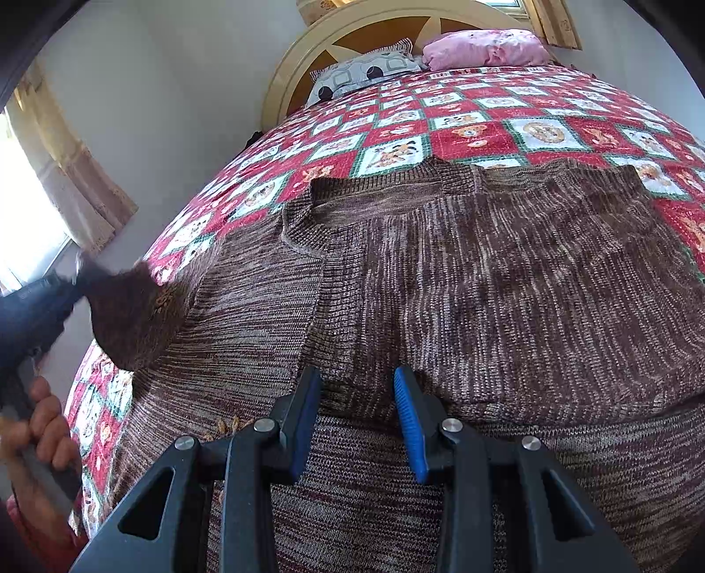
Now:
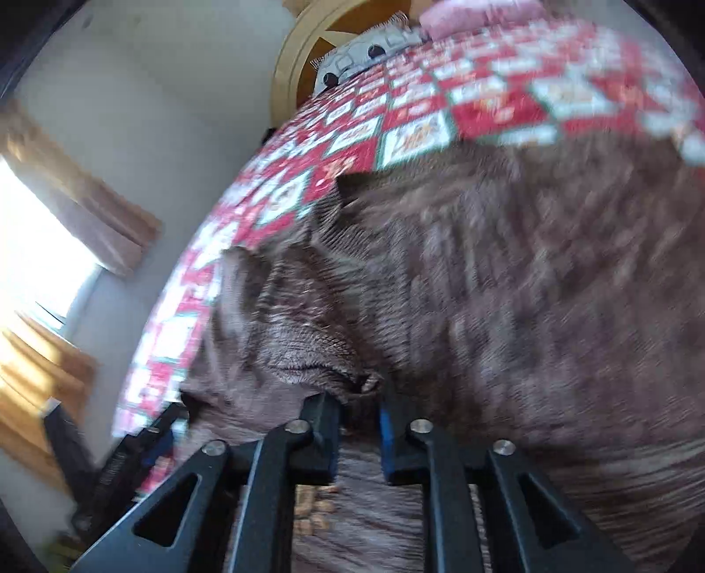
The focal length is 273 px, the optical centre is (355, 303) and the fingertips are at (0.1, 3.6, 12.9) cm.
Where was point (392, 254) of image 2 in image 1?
[350, 249]
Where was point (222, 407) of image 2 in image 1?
[174, 381]
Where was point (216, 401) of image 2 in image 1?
[164, 374]
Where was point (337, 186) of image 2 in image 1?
[311, 189]
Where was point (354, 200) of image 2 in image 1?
[325, 202]
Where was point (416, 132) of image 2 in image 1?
[394, 150]
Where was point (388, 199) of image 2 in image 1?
[356, 205]
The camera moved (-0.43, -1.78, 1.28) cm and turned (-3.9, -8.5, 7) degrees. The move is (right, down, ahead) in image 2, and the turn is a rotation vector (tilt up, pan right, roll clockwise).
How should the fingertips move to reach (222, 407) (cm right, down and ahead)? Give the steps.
Same point in image 1: (174, 381)
Lens distortion: large, but it mostly cancels out here
Corrected for the turn = (174, 381) rotated by (3.9, 8.5, -7) degrees = (238, 373)
Shift in y = 373 − 407 = -34 px
Pixels from centre = 373 − 303 = 70 px
Depth = (focal length × move down − pixels from centre × move ahead) / shift = (273 × (-1.78) − 70 × 1.28) / (-34) = (-485.94 − 89.6) / (-34) = -575.54 / (-34) = 16.9 cm
Right of the camera ≈ -9.5 cm
Down from the camera ≈ 7.5 cm
Offset = (right, down, depth) − fingertips = (-9.5, 7.5, 16.9) − (0.1, 3.6, 12.9) = (-9.6, 3.9, 4.0) cm
If I closed now, would that point be between the fingertips? no
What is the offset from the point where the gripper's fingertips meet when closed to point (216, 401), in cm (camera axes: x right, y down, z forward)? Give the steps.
Same point in image 1: (164, 374)
Lens distortion: large, but it mostly cancels out here
Corrected for the turn = (164, 374) rotated by (3.9, 8.5, -7) degrees = (229, 368)
Shift in y = 368 − 401 = -33 px
Pixels from centre = 368 − 303 = 65 px
Depth = (focal length × move down − pixels from centre × move ahead) / shift = (273 × (-1.78) − 65 × 1.28) / (-33) = (-485.94 − 83.2) / (-33) = -569.14 / (-33) = 17.2 cm
Right of the camera ≈ -10.2 cm
Down from the camera ≈ 7.2 cm
Offset = (right, down, depth) − fingertips = (-10.2, 7.2, 17.2) − (0.1, 3.6, 12.9) = (-10.3, 3.6, 4.3) cm
If I closed now, would that point be between the fingertips? no
